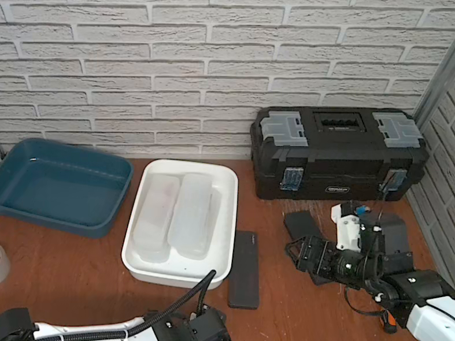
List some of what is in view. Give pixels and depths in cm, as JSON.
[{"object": "ribbed translucent pencil case", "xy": [194, 233], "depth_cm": 97.1}, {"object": "translucent pencil case", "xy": [155, 214], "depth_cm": 99.5}, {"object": "black pencil case upright", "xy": [244, 281], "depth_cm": 96.8}, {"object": "black plastic toolbox", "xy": [299, 154], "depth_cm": 101.3}, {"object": "teal storage bin", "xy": [50, 181], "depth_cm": 119.9}]
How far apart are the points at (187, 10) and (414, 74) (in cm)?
60.7
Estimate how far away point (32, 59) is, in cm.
103.4
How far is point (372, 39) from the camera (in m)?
0.990
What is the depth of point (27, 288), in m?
0.967
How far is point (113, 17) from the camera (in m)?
0.952
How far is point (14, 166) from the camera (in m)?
1.167
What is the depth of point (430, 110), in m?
1.101
